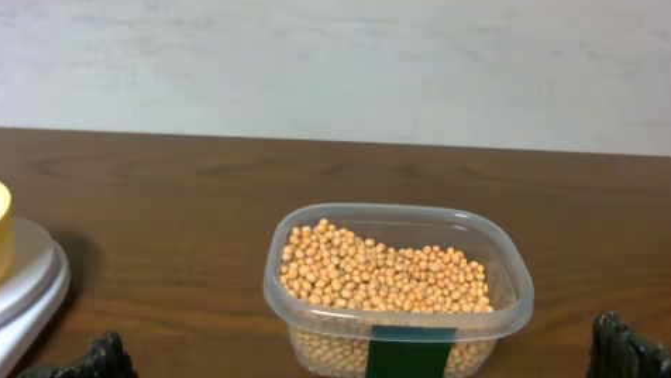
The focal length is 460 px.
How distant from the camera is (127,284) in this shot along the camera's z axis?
0.359 meters

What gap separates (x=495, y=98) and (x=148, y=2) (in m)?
0.439

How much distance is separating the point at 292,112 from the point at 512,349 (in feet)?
1.322

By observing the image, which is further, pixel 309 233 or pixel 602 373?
pixel 309 233

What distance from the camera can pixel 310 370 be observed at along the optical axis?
28.5 cm

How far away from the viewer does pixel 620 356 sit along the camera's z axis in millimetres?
78

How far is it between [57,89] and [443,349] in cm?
57.1

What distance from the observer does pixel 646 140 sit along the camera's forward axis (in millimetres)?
627

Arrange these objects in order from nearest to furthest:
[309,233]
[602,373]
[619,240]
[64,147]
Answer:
[602,373] → [309,233] → [619,240] → [64,147]

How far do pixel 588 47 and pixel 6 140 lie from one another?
735mm

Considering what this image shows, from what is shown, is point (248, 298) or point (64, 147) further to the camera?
point (64, 147)

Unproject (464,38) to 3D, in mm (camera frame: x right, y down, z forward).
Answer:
(158, -183, 564)

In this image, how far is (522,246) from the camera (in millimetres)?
429

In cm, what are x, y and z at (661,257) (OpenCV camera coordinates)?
(31.4, 6.6, 42.3)

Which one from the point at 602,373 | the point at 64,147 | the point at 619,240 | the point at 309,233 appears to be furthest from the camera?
the point at 64,147

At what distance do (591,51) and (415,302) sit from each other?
1.535ft

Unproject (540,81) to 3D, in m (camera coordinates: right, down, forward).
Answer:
(0.265, -0.139, 0.588)

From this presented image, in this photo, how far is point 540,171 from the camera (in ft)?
1.883

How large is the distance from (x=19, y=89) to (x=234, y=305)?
0.454m

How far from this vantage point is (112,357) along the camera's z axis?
90mm

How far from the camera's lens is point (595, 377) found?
0.084 meters

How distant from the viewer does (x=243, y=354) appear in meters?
0.303

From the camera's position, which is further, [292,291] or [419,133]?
[419,133]
